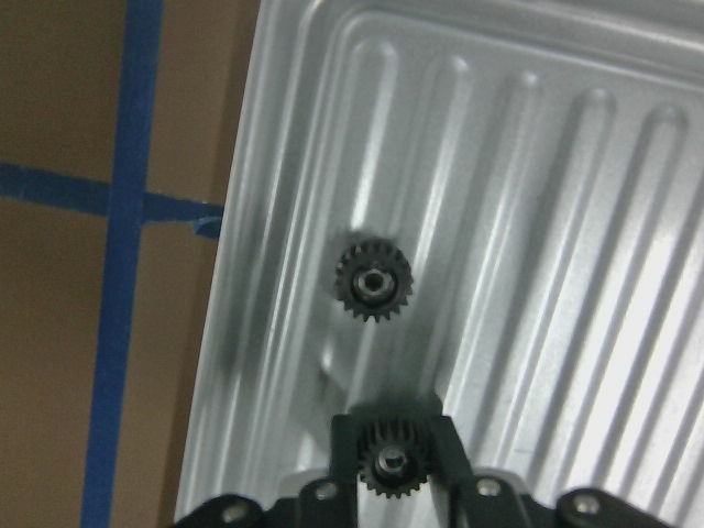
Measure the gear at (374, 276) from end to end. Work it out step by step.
Actual size ≈ 2.2 cm
Endpoints: (374, 239), (374, 318)
Apparent size = 318 − 239 = 79 px
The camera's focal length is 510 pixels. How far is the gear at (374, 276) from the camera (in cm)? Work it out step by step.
Depth = focal length × actual size / apparent size = 510 × 2.2 / 79 = 14.2 cm
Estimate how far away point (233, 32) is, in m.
0.139
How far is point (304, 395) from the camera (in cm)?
15.7
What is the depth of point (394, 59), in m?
0.137
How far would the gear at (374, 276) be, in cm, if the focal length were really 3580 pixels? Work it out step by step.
Depth = focal length × actual size / apparent size = 3580 × 2.2 / 79 = 99.7 cm
